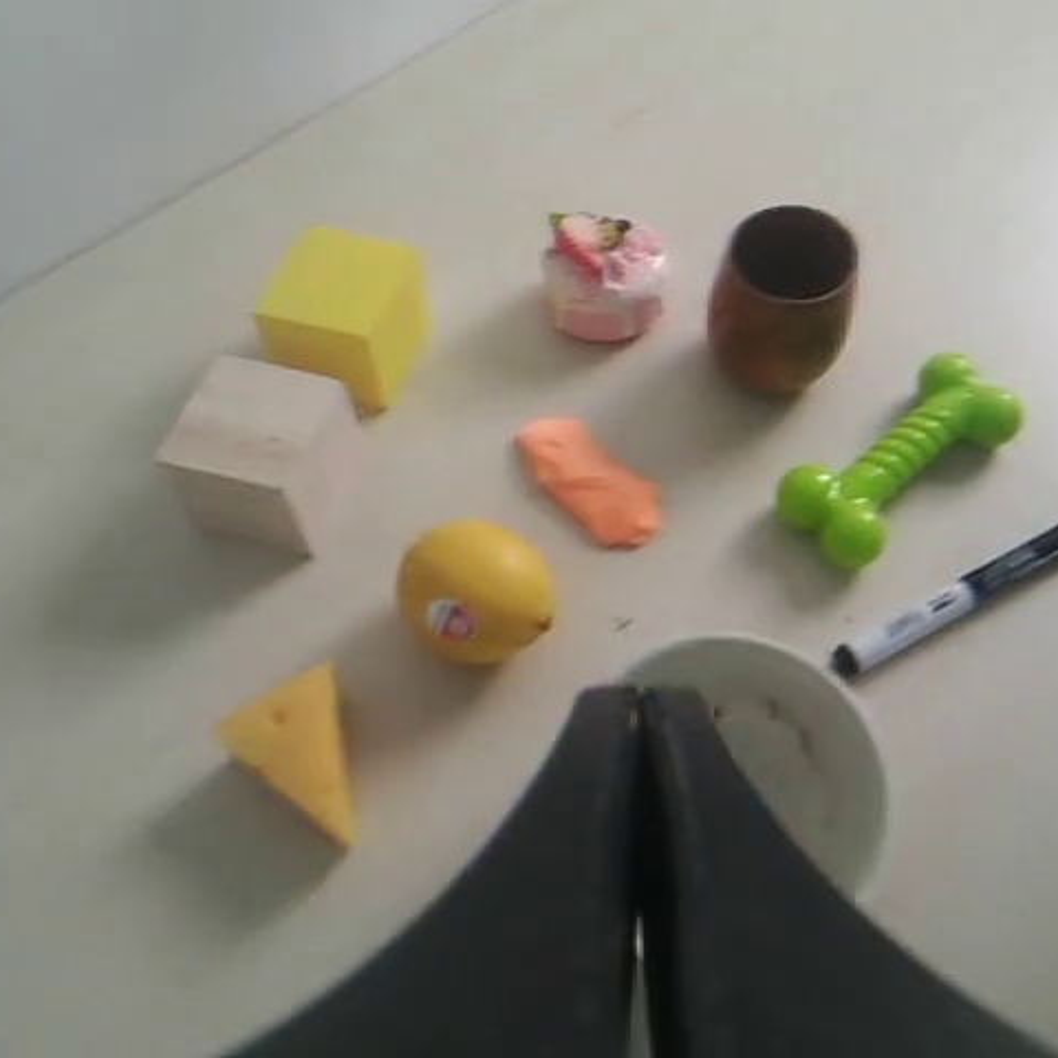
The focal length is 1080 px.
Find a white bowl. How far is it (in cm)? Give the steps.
Pixel: (810, 739)
Edges: (689, 639), (885, 830)
Apparent size = sqrt((885 - 689)^2 + (830 - 639)^2) = 274 px
Physical size: about 10.3 cm
Depth = focal length * physical size / apparent size = 1080 * 10.3 / 274 = 40.6 cm
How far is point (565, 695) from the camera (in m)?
0.481
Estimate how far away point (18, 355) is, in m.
0.586
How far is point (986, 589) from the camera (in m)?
0.498
